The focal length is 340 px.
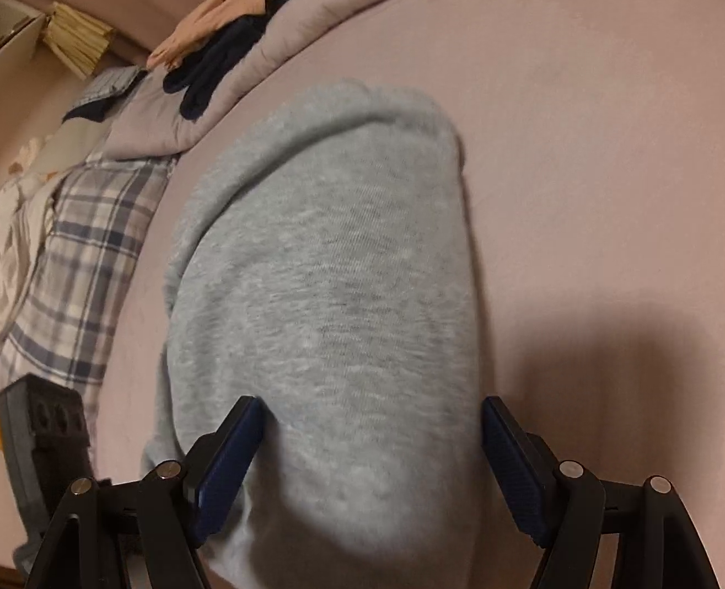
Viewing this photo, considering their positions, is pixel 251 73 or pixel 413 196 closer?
pixel 413 196

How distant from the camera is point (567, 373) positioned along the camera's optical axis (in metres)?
0.114

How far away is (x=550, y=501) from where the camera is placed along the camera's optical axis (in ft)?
0.199

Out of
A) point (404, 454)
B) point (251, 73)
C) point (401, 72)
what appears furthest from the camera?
point (251, 73)

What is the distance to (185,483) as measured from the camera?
0.069 m

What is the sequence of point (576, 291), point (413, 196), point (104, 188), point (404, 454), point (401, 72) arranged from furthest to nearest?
point (104, 188) → point (401, 72) → point (413, 196) → point (576, 291) → point (404, 454)

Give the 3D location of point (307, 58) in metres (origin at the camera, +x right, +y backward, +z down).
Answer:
(-0.094, -0.469, -0.398)

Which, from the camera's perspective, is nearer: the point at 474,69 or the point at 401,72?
the point at 474,69

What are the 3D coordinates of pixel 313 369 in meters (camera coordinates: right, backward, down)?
(-0.017, -0.118, 0.027)

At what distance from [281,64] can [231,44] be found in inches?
4.74

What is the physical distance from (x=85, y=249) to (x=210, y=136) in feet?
1.227

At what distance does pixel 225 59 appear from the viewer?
53.3 centimetres

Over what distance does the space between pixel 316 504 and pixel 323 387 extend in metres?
0.042

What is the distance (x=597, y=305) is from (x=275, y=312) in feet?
0.440

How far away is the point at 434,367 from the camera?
0.375 ft

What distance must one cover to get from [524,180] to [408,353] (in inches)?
4.50

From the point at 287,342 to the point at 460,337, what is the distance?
0.216 ft

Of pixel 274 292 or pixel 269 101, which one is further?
pixel 269 101

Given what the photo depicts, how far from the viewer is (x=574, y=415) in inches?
4.18

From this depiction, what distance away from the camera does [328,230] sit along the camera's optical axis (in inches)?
5.74

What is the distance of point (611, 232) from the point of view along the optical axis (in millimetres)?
121

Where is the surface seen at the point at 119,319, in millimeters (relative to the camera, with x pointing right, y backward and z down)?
(-523, -595, 46)

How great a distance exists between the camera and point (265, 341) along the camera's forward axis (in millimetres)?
134
